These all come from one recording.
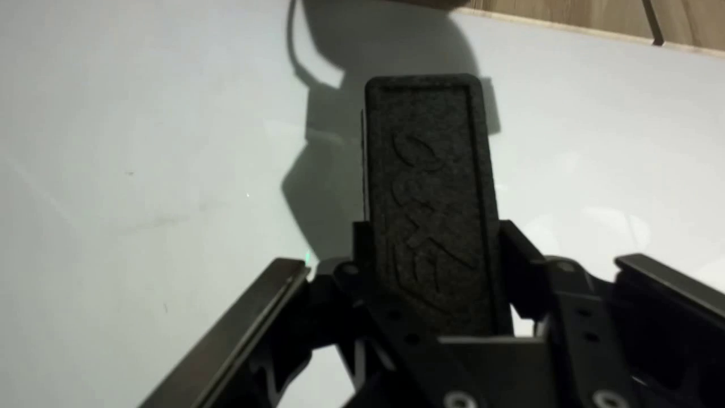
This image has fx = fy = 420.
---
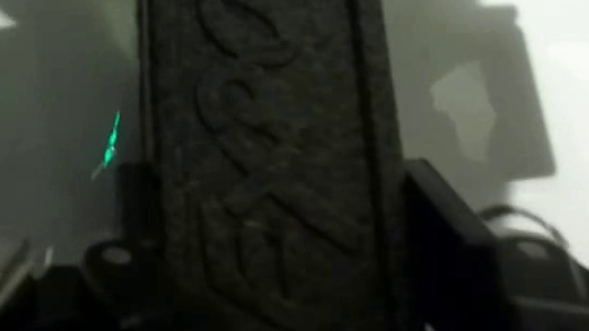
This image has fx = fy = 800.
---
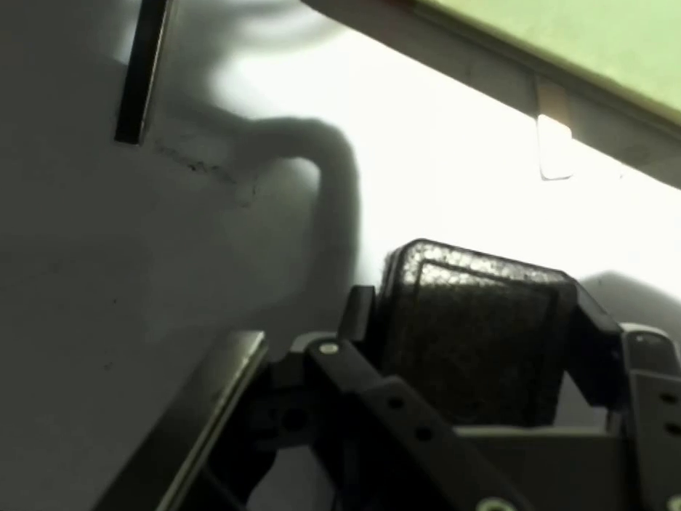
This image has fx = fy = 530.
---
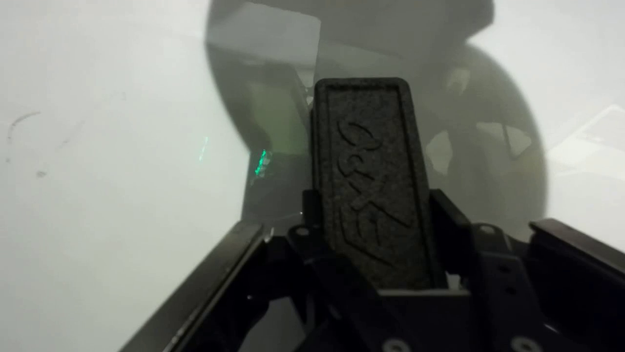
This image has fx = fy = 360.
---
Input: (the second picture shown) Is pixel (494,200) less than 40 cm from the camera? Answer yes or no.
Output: yes
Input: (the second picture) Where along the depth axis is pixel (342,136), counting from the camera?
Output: 15.8 cm
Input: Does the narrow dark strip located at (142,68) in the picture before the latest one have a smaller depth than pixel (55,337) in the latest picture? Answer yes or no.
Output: no
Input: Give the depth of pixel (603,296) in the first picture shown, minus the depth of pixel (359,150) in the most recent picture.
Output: -4.2 cm
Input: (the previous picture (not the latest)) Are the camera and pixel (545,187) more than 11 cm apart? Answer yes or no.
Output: yes
